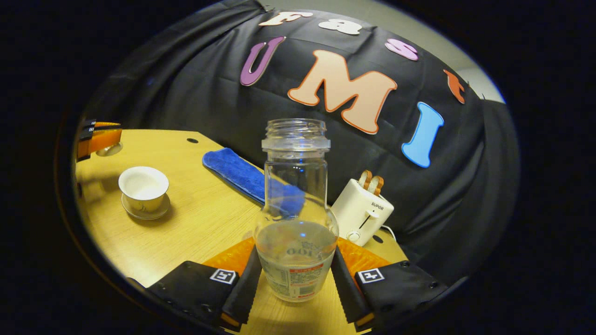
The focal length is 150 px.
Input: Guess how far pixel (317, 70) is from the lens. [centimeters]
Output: I'd estimate 45.6 cm.
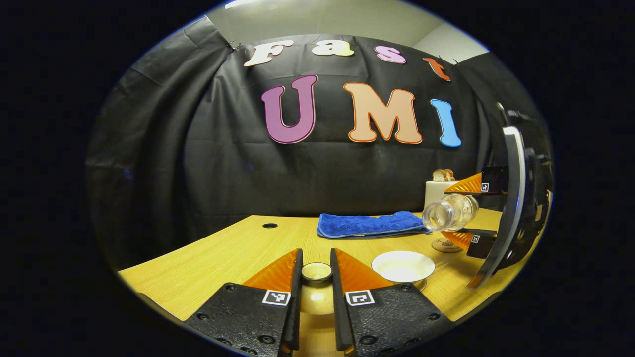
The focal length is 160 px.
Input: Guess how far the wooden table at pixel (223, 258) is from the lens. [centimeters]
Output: I'd estimate 24.8 cm.
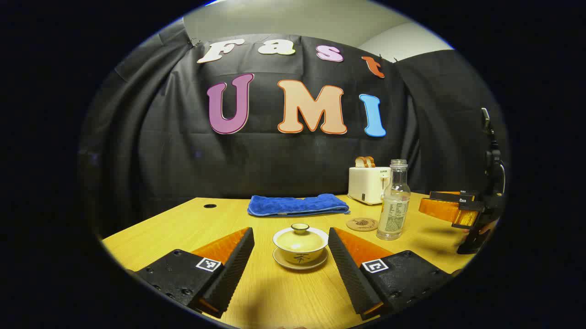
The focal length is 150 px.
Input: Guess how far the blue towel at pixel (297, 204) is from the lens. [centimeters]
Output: I'd estimate 46.4 cm.
